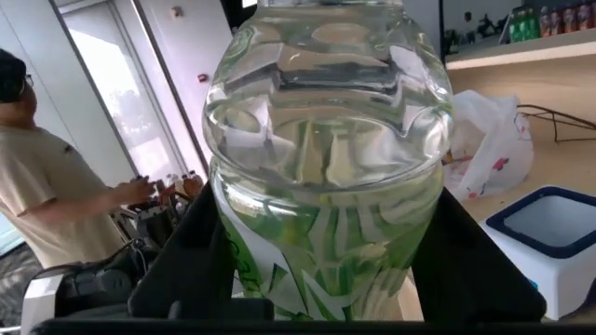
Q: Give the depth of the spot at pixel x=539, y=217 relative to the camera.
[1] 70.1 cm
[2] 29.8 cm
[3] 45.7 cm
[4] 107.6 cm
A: 2
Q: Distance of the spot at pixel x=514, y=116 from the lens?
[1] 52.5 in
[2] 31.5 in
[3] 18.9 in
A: 3
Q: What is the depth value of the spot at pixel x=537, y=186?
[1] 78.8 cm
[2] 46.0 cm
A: 2
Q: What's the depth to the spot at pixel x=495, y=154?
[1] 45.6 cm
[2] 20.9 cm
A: 1
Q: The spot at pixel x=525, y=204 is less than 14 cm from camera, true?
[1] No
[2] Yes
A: 1
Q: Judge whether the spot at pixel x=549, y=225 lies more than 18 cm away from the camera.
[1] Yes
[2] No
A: 1
